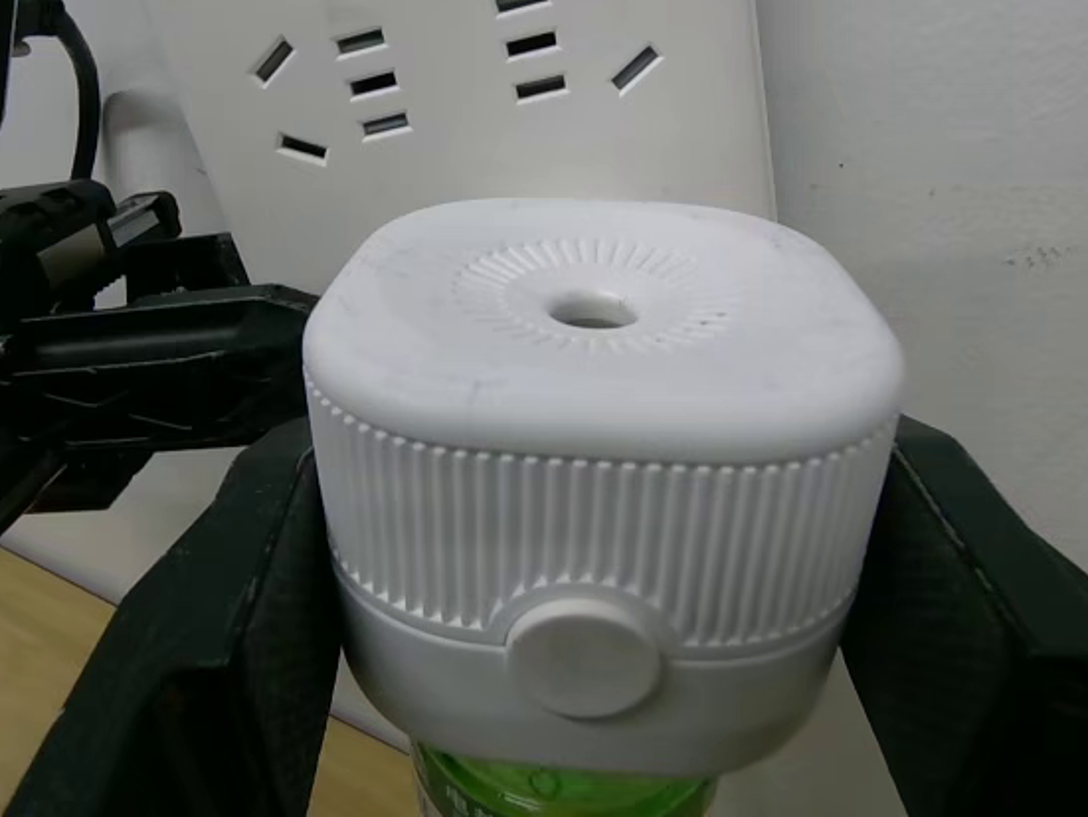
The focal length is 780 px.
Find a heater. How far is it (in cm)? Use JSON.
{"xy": [598, 481], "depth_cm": 6.1}
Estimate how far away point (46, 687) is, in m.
0.370
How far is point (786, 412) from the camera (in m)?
0.060
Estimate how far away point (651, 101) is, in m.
0.120
